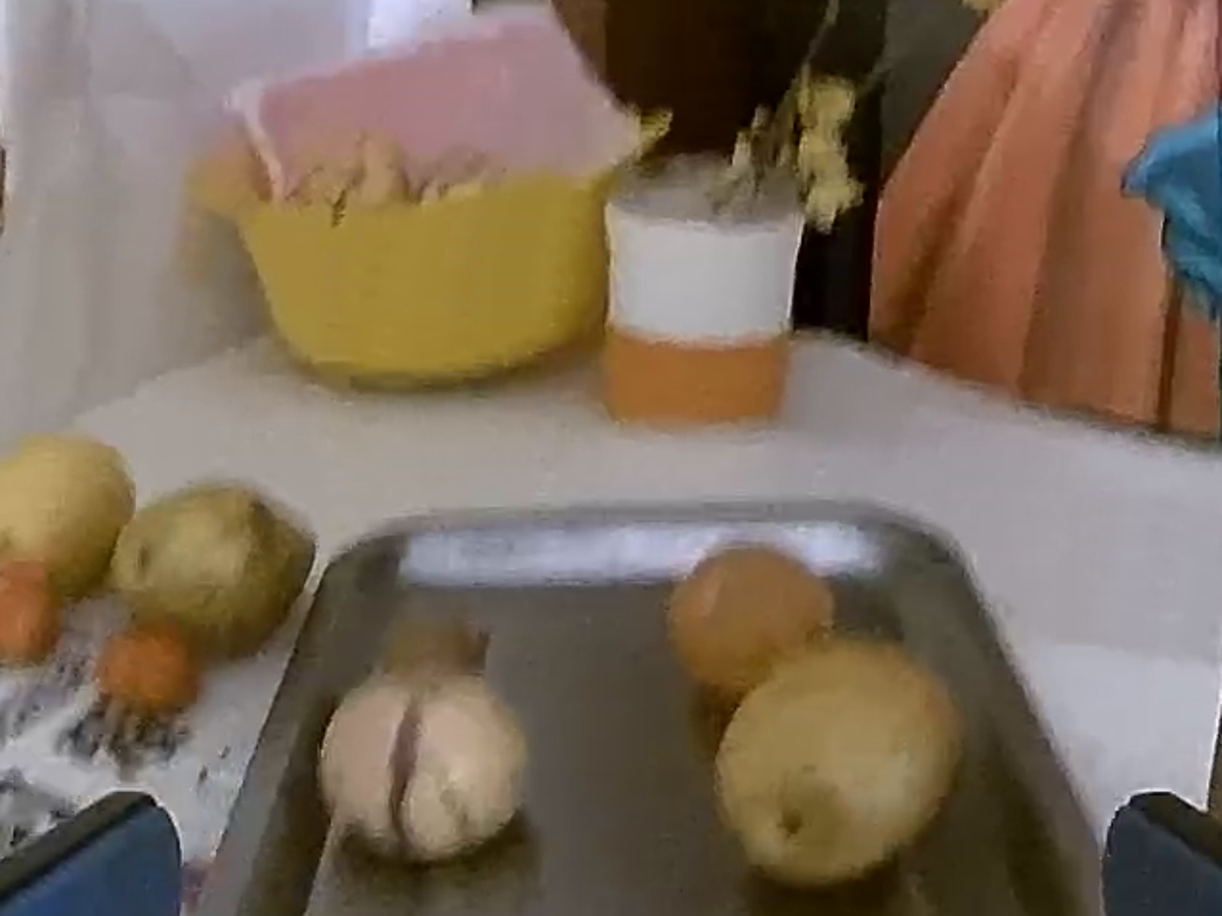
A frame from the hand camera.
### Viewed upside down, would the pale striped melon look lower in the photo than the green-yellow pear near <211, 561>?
no

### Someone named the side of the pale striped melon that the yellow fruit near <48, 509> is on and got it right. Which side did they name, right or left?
left

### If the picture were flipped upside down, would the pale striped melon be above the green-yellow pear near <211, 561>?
yes

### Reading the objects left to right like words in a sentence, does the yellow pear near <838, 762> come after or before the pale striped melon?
after

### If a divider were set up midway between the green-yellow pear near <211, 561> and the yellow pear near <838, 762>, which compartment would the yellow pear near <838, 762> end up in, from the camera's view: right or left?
right

